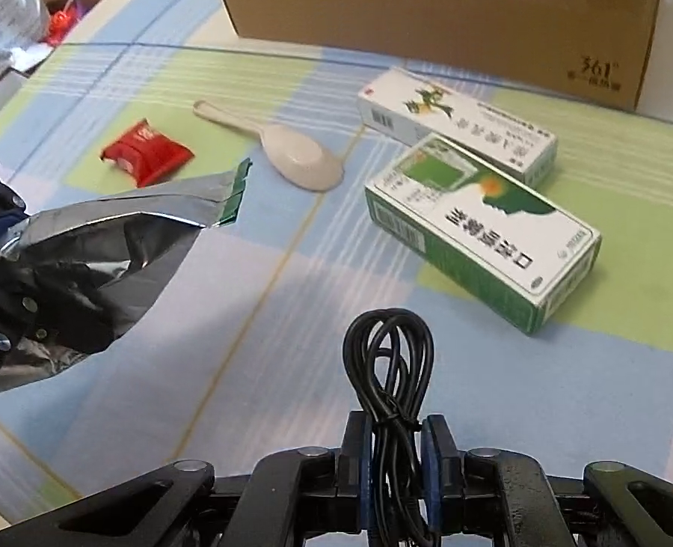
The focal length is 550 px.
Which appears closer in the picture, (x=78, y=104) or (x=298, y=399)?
(x=298, y=399)

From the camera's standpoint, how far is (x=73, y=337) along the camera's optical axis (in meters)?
0.21

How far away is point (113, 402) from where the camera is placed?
0.29 m

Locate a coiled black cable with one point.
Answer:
(388,366)

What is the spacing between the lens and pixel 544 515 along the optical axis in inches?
2.74

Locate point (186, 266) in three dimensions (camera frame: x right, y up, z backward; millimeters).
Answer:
(-91, 5, -331)

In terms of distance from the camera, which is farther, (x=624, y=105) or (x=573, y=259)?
(x=624, y=105)

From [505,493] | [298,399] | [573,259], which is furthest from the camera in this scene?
[298,399]

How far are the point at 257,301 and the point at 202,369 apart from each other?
0.05 m

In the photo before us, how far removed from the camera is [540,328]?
10.34 inches

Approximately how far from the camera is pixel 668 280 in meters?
0.26

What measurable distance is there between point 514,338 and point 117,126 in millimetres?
353

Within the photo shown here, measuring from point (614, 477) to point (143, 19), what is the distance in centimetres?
60.1

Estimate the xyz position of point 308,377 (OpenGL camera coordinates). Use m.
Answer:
(-0.014, -0.051, -0.275)

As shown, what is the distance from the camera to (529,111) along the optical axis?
1.142 feet

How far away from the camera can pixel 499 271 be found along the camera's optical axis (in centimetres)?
25.1

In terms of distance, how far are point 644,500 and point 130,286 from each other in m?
0.18

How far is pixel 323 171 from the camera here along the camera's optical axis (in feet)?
1.11
